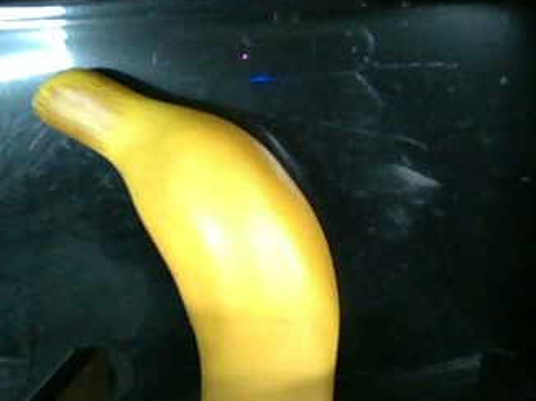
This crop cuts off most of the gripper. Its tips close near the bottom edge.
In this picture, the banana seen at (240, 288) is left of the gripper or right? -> I'm going with left.
